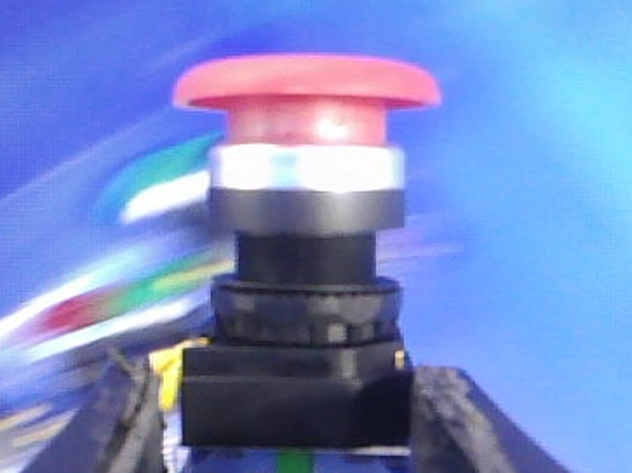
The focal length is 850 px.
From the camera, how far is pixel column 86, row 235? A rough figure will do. 36 centimetres
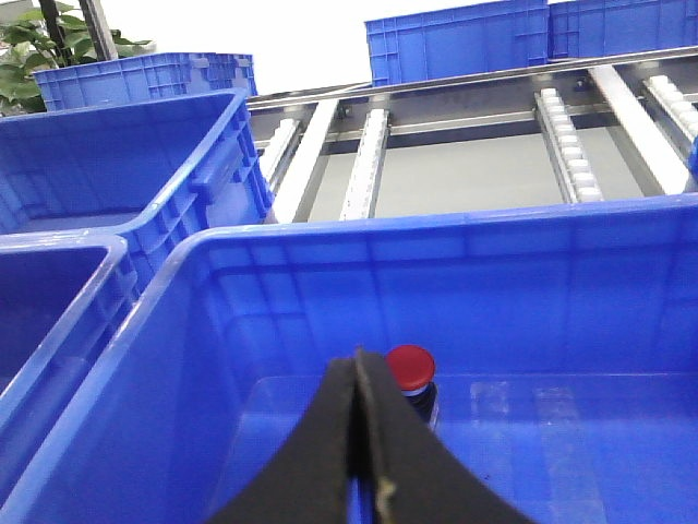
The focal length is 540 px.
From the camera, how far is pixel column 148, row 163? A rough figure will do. 77 centimetres
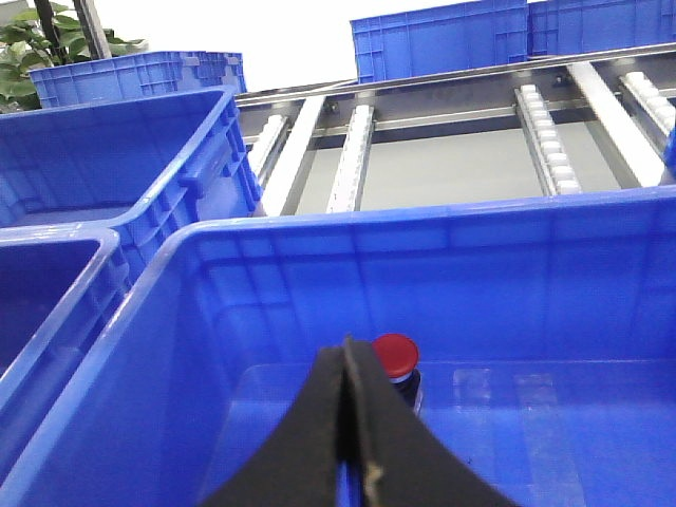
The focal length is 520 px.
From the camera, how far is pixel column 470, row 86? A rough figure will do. 98 centimetres
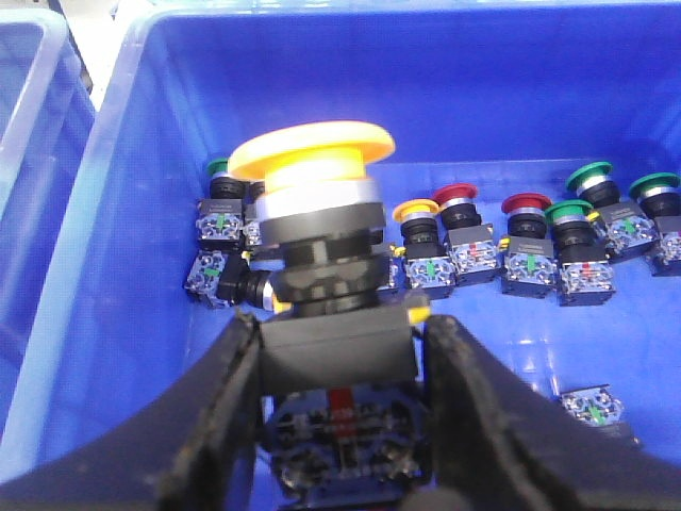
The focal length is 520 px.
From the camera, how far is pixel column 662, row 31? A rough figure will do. 36 centimetres
